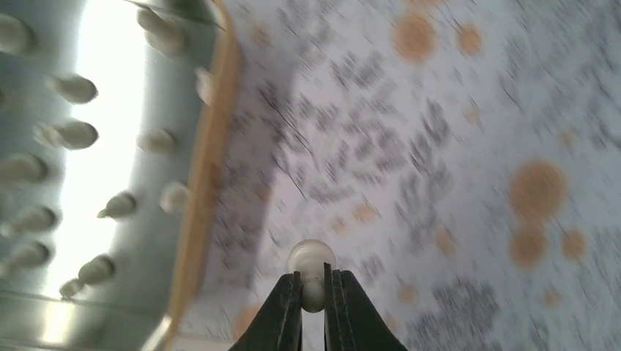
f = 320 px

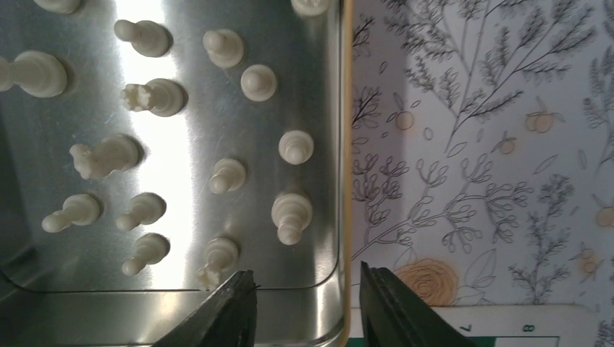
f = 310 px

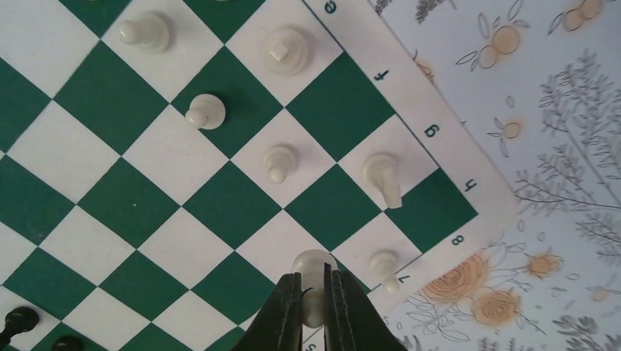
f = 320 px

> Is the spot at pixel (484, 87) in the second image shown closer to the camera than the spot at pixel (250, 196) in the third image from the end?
Yes.
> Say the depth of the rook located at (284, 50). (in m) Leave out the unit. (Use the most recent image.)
0.136
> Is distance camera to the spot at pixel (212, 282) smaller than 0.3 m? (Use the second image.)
Yes.
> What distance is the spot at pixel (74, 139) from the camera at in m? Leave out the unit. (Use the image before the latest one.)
0.145
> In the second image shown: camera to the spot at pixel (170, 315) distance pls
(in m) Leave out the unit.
0.164
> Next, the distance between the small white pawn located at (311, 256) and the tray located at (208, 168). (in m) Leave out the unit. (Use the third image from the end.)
0.110
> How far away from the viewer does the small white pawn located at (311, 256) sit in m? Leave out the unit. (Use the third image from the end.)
0.106
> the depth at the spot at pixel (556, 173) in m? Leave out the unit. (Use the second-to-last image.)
0.158
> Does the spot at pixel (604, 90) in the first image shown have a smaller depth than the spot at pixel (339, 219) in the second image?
No.
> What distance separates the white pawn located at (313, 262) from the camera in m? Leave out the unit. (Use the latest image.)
0.103
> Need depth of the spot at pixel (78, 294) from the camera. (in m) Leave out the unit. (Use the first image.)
0.191
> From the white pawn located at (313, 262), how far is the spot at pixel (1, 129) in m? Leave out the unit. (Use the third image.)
0.158
